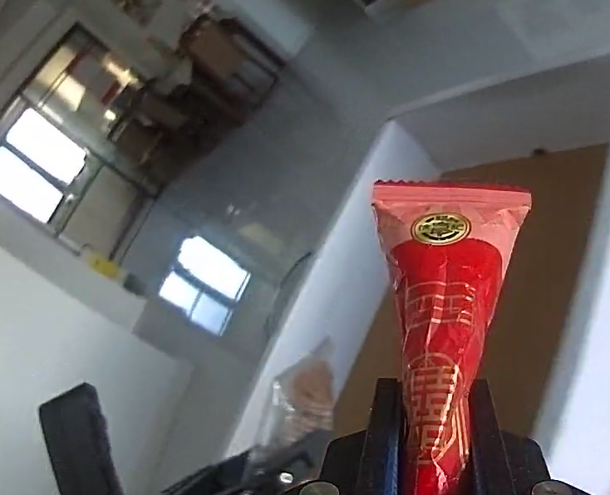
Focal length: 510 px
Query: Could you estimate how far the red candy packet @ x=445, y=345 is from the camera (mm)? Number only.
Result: 100
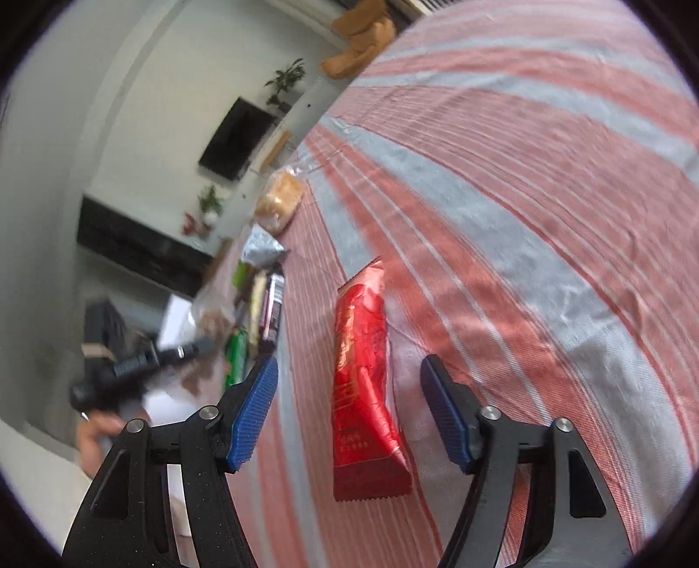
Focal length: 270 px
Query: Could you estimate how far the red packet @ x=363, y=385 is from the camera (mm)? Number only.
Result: 114
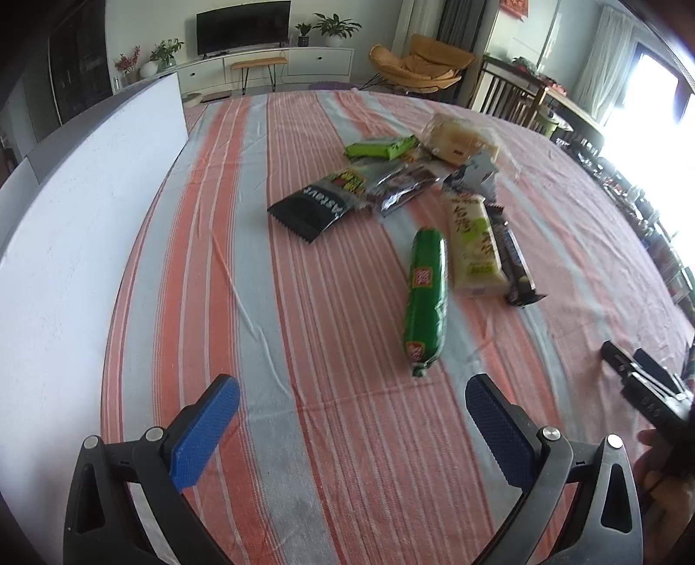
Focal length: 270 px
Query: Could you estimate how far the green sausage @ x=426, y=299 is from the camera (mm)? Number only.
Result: 142
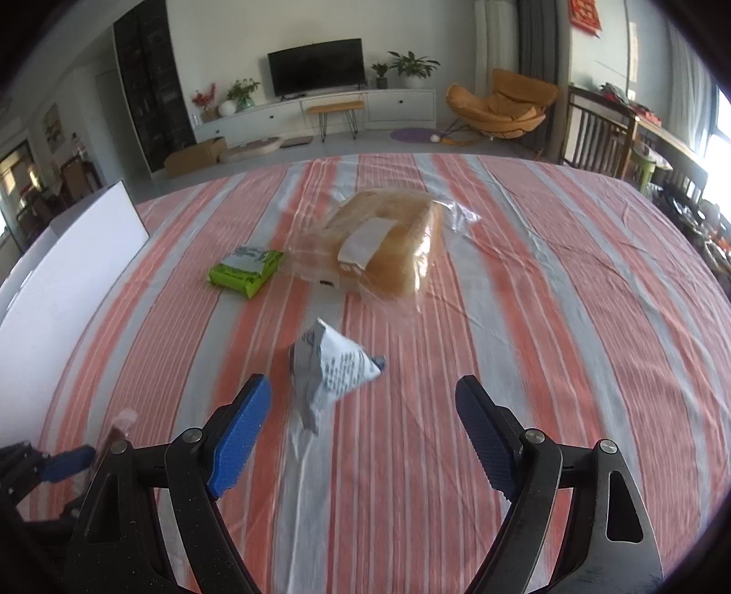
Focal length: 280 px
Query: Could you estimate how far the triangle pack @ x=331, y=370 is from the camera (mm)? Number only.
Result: 131
